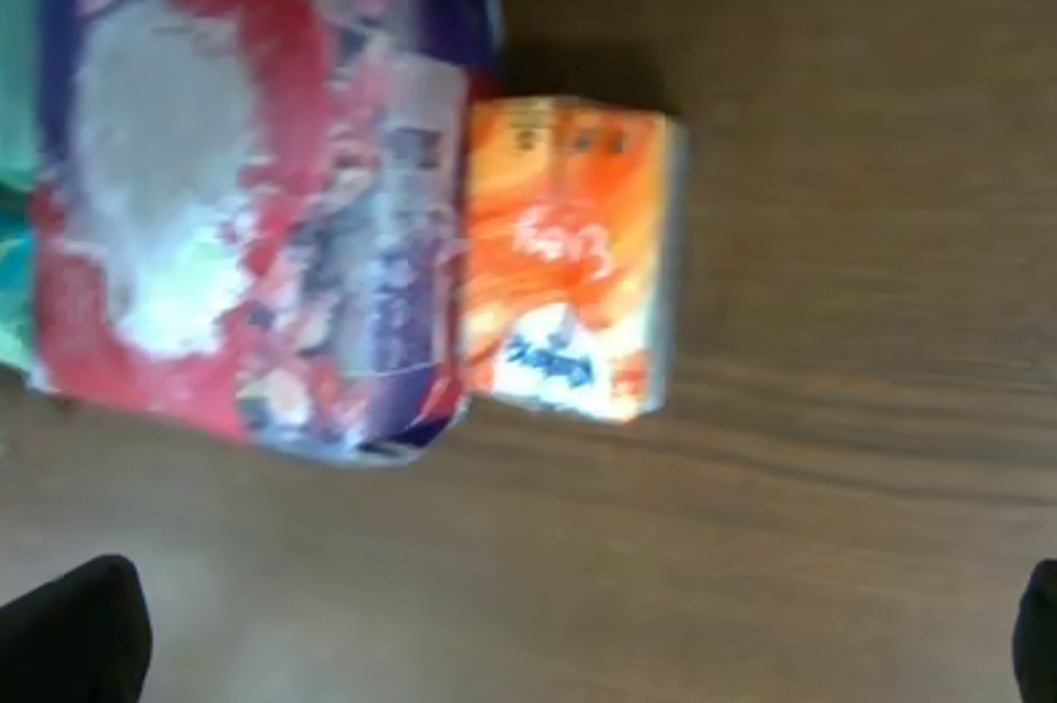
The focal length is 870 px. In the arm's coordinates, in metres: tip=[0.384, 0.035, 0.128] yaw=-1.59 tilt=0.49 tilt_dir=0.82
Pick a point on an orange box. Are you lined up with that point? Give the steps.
Orange box: at (575, 159)
Where the gripper would land: (778, 369)
Error right in the image ≈ -0.047 m
Error up in the image ≈ 0.054 m
Image right, in the arm's axes = (cos(yaw), sin(yaw)) = (cos(-1.59), sin(-1.59)) = (-0.019, -1.000)
Image up, in the arm's axes = (-sin(yaw), cos(yaw)) = (1.000, -0.019)
Move = error right × image right + error up × image up = -0.047 × (-0.019, -1.000) + 0.054 × (1.000, -0.019) = (0.055, 0.046) m
New position = tip + move = (0.384, 0.035) + (0.055, 0.046) = (0.439, 0.081) m
Length of the move = √(0.055² + 0.046²) = 0.072 m
Lined up (within 0.02 m)? 0.072 ≥ 0.02, so no
